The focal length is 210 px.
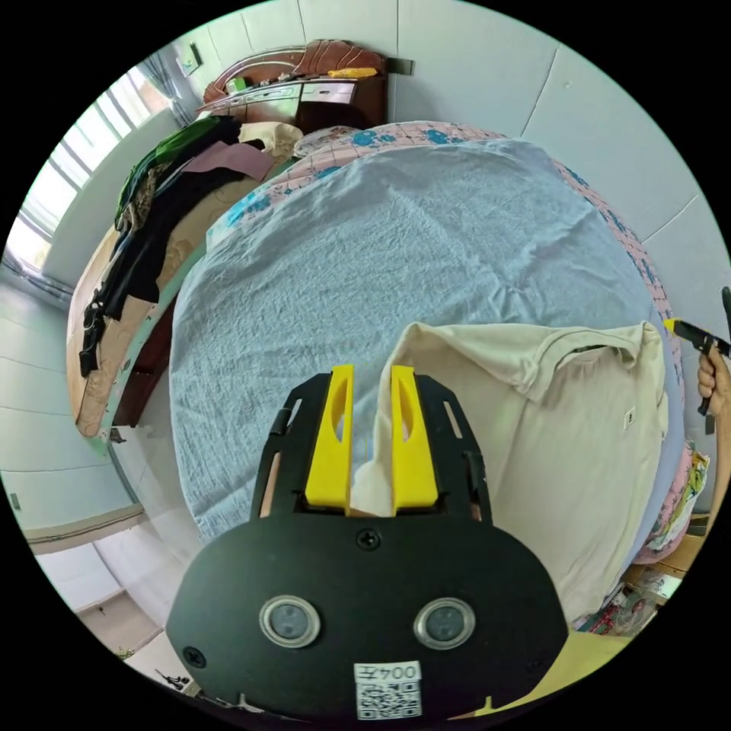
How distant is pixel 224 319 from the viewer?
0.904ft

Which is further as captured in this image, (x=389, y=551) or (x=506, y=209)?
(x=506, y=209)

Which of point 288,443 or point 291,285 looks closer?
point 288,443

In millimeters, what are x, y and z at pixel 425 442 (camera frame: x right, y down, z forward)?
(22, 27, 79)

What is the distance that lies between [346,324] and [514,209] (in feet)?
1.382

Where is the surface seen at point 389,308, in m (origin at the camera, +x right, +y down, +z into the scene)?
(0.026, -0.082, 0.272)

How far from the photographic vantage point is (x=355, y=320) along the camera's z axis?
0.892ft

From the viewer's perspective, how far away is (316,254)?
287 mm

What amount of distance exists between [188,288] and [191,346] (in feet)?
0.329

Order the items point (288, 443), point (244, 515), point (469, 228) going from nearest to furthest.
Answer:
point (288, 443) → point (244, 515) → point (469, 228)

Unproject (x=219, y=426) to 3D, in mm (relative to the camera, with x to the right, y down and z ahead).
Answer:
(-214, 79, 256)

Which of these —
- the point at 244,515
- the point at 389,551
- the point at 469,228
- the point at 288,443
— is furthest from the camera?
the point at 469,228

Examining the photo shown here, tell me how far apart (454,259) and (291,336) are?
0.855 ft

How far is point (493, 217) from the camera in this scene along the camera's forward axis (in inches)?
11.64

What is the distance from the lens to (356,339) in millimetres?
268

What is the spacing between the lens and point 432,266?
280 millimetres

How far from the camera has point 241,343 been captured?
27.2 cm

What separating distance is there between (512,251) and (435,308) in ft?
0.653

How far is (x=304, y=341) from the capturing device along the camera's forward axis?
27.0cm

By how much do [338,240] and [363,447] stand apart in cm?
29.6

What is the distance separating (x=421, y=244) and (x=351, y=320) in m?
0.164

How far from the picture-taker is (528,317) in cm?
26.4

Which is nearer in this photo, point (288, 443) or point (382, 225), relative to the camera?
point (288, 443)
